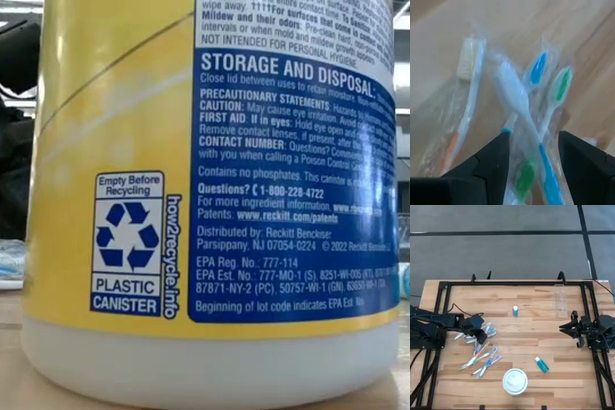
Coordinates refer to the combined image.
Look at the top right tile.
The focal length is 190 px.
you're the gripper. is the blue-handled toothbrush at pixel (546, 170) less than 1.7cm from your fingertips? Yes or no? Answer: no
